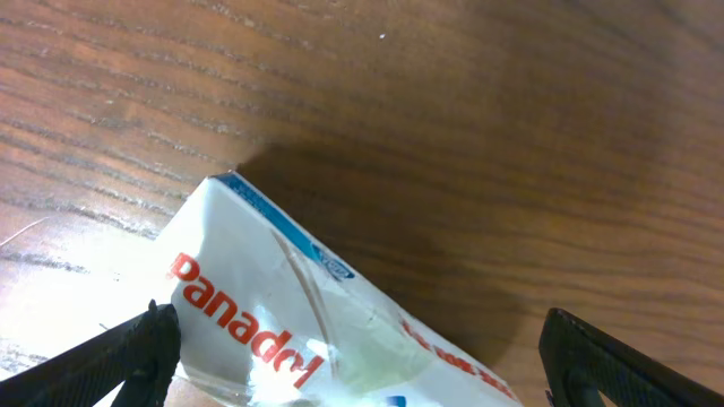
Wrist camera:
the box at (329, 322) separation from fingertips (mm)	9
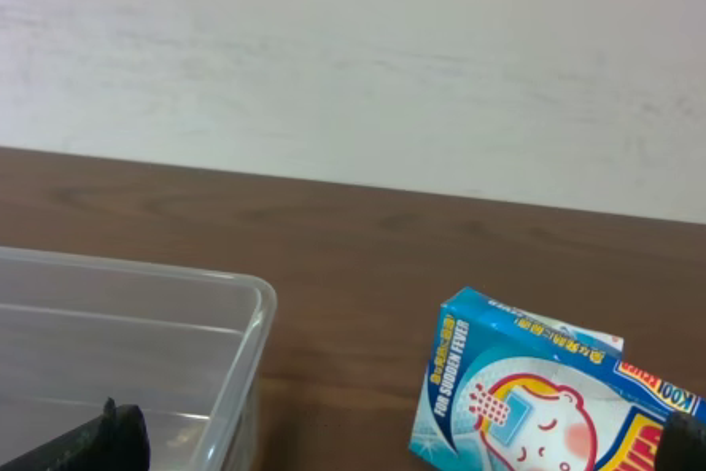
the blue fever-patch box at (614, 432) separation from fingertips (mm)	156
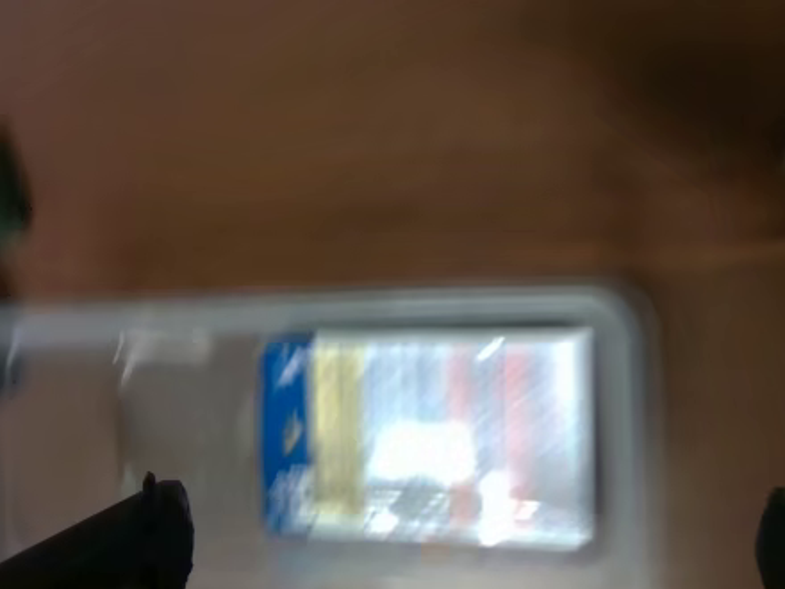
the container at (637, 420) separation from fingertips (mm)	226
